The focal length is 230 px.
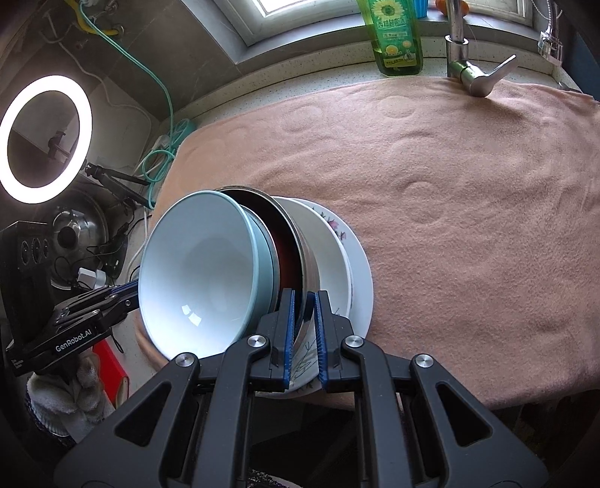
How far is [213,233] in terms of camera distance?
15.5 centimetres

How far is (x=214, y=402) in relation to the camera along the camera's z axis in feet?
0.156

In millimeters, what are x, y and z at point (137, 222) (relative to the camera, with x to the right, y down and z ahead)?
(-428, -43, 492)

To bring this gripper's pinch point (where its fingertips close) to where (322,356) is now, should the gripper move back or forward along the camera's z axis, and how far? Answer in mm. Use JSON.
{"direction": "back", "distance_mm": 53}

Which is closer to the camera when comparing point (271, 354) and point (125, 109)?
point (271, 354)

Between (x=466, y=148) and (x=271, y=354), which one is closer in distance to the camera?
(x=271, y=354)

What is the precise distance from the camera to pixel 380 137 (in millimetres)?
251

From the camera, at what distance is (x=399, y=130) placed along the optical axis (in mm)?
245

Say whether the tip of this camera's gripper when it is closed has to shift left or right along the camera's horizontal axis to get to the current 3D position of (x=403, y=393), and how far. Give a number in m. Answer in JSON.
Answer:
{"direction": "right", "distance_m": 0.035}

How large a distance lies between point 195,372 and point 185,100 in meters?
0.695

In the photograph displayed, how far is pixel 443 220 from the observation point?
196 millimetres

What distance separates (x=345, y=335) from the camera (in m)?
0.084

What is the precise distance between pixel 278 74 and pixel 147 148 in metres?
0.433

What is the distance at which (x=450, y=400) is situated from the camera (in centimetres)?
4.8

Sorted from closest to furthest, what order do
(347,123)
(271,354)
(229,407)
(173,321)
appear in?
(229,407) < (271,354) < (173,321) < (347,123)

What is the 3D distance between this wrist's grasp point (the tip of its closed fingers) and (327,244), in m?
0.060

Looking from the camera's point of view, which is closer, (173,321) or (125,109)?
(173,321)

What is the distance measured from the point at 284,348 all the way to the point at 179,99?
703 mm

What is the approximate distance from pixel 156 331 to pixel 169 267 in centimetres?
5.0

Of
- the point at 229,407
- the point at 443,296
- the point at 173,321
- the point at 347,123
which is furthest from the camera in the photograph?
the point at 347,123

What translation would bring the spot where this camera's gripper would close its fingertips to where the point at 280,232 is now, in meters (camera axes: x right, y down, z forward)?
(-0.014, -0.041, 0.012)

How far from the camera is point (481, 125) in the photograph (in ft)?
0.658

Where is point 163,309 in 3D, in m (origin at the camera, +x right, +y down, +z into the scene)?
(-0.101, 0.051, 0.142)

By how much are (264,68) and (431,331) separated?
1.858ft

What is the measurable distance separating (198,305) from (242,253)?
0.054 meters

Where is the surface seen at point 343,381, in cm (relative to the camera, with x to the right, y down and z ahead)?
(1.3, 4.6, 6.4)

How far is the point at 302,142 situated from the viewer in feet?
0.978
